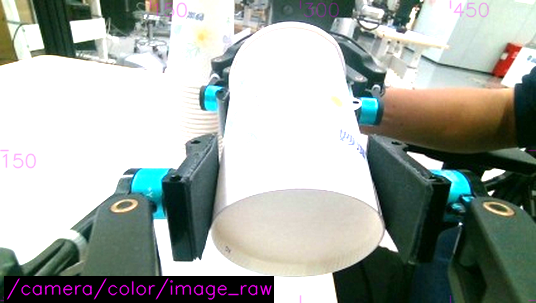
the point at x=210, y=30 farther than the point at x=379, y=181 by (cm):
14.9
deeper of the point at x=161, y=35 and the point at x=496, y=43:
point at x=496, y=43
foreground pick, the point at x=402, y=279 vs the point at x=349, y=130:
point at x=349, y=130
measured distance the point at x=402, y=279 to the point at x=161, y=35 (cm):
381.2
